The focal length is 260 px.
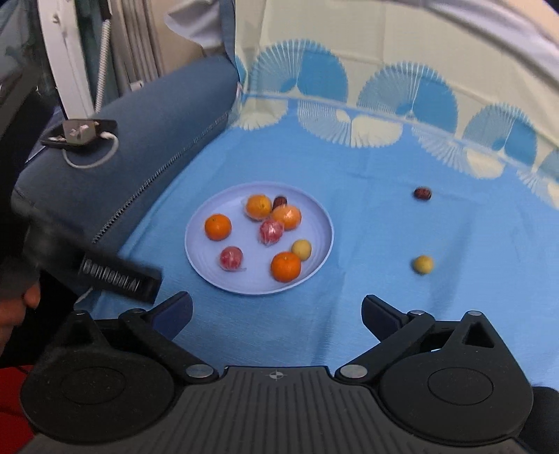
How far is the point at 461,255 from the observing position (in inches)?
12.69

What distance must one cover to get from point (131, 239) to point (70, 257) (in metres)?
0.28

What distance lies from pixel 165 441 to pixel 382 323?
10.0 centimetres

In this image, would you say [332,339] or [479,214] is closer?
[332,339]

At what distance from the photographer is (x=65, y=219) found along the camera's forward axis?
0.837 ft

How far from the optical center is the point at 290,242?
13.78 inches

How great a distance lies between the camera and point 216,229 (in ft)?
1.14

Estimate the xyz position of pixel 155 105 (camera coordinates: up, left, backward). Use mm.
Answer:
(240, 227, -406)

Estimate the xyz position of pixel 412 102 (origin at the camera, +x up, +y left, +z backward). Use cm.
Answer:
(33.3, -33.9, -53.3)

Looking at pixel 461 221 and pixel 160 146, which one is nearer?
pixel 461 221

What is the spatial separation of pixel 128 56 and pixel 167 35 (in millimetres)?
248

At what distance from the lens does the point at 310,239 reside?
0.35 m

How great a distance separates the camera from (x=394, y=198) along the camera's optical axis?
0.41 metres

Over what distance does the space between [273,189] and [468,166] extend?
1.500ft

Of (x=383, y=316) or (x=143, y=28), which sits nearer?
(x=383, y=316)

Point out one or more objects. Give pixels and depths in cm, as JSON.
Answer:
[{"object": "loose yellow fruit", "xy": [422, 264], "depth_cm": 30.5}, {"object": "small yellow fruit", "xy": [302, 249], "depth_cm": 32.2}, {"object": "loose date", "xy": [422, 192], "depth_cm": 40.1}, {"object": "wrapped red fruit", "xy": [230, 258], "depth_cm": 31.3}, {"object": "bare orange", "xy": [218, 227], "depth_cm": 34.6}]

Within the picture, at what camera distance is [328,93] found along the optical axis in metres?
0.59

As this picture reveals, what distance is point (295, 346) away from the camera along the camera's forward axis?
0.26 metres
